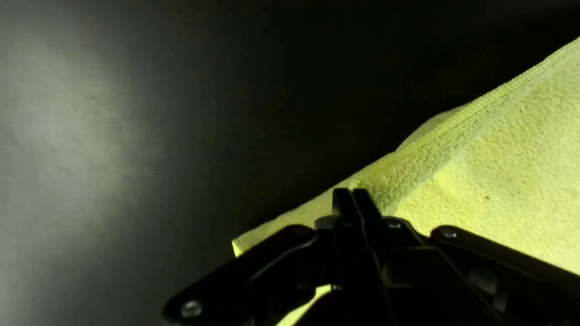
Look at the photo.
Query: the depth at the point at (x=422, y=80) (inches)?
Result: 9.8 in from the camera.
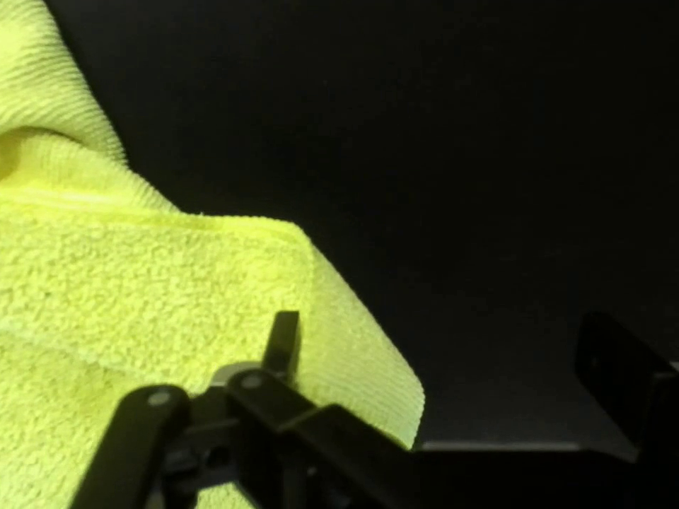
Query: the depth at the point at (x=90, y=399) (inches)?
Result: 7.2 in from the camera.
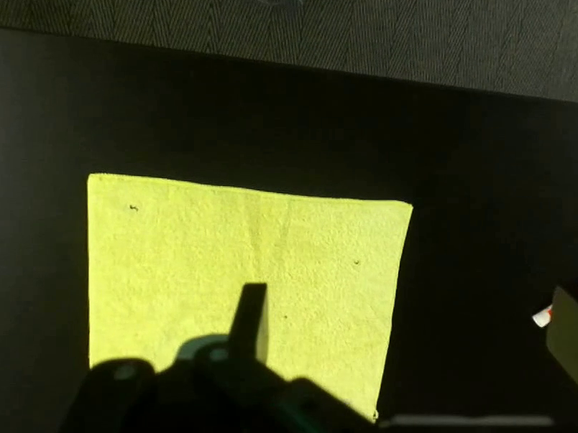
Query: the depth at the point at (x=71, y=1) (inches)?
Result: 46.9 in from the camera.
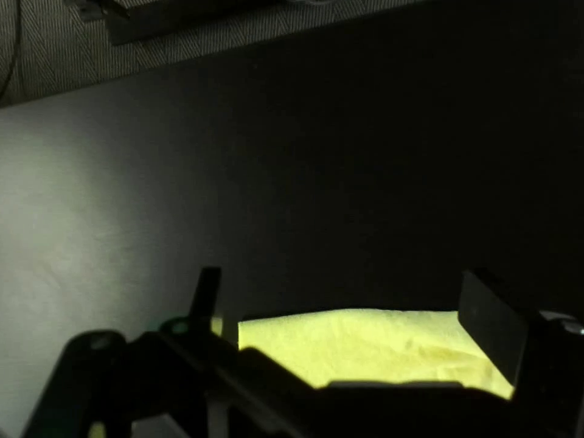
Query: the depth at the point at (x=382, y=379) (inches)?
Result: 20.6 in from the camera.
